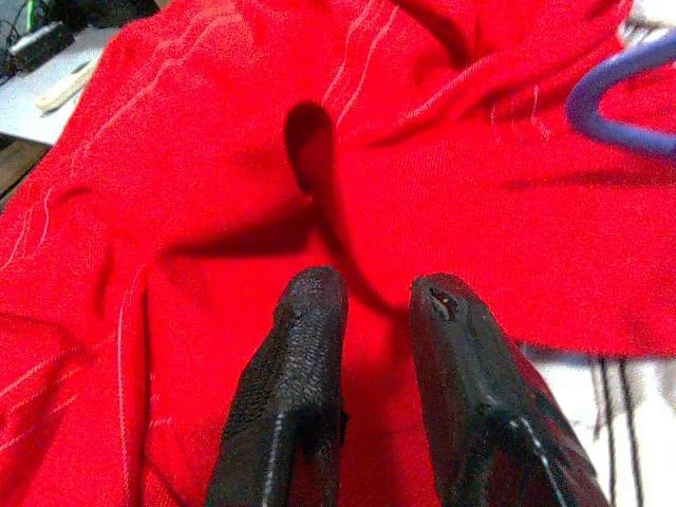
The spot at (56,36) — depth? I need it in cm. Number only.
90.3
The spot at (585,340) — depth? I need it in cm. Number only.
11.5
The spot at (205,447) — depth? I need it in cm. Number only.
10.8
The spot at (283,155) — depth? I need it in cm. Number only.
11.3
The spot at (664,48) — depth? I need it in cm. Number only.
9.7
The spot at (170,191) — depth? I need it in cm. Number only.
12.9
